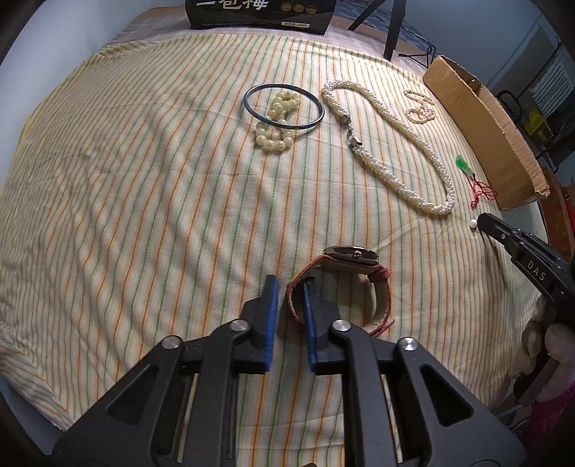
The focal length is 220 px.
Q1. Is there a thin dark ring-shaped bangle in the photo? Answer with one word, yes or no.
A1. Yes

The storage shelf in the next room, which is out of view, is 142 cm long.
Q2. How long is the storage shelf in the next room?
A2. 142 cm

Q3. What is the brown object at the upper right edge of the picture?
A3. A cardboard box

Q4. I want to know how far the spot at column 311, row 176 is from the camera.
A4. Looking through the camera, the spot at column 311, row 176 is about 14.9 cm away.

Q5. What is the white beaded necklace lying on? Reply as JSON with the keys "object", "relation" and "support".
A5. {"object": "white beaded necklace", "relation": "on", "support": "striped cloth"}

